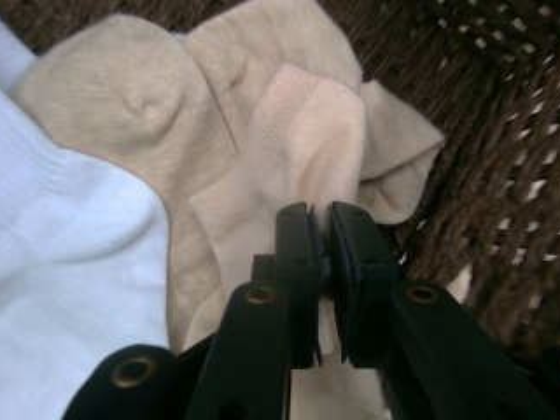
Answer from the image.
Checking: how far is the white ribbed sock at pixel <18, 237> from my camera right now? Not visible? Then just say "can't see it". Somewhere near 5.2 in.
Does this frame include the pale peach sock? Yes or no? yes
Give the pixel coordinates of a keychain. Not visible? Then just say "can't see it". can't see it
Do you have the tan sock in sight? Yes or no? yes
